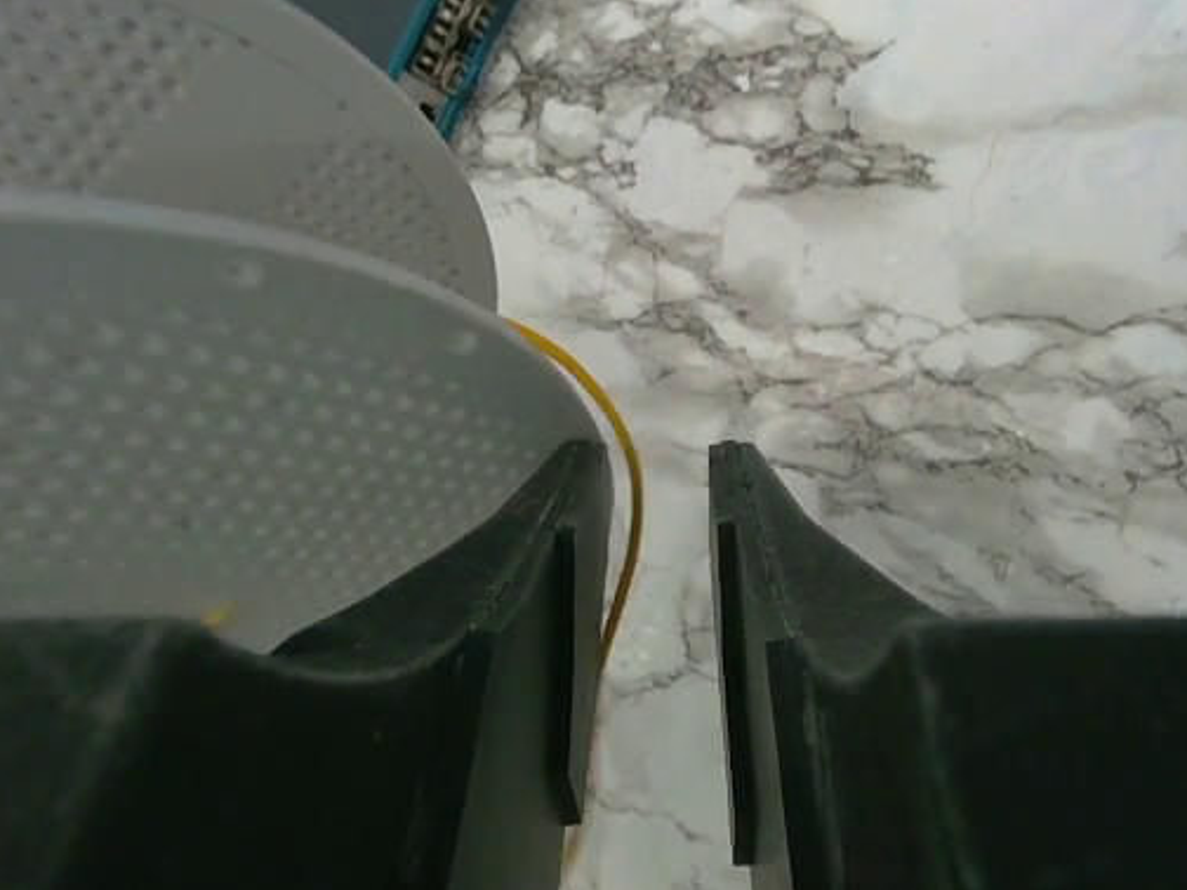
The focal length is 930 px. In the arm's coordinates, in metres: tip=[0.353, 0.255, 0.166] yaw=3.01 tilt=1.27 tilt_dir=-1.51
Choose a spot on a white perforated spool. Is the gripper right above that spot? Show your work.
White perforated spool: at (201, 413)
Where the gripper would land: (943, 551)
Error right in the picture ≈ -0.023 m
Error up in the picture ≈ -0.003 m
Picture right, in the arm's axes = (cos(yaw), sin(yaw)) = (cos(3.01), sin(3.01)) = (-0.991, 0.131)
Picture up, in the arm's axes = (-sin(yaw), cos(yaw)) = (-0.131, -0.991)
Move = error right * picture right + error up * picture up = -0.023 * (-0.991, 0.131) + (-0.003) * (-0.131, -0.991) = (0.023, 0.000) m
Goal = tip + move = (0.353, 0.255) + (0.023, 0.000) = (0.376, 0.255) m
Length of the move = sqrt(0.023^2 + 0.000^2) = 0.023 m
Lined up (within 0.02 m)? 0.023 >= 0.02, so no
